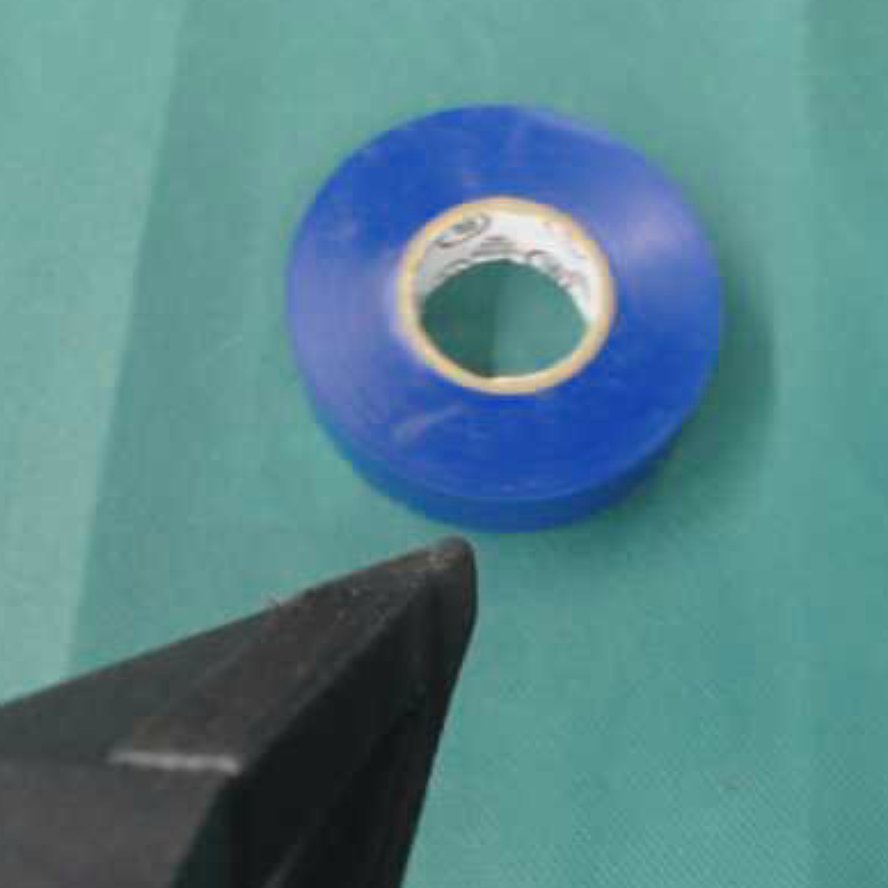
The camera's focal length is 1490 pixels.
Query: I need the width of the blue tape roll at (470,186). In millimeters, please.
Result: About 75 mm, judging by the image.
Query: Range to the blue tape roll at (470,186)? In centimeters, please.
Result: Estimated at 26.2 cm.
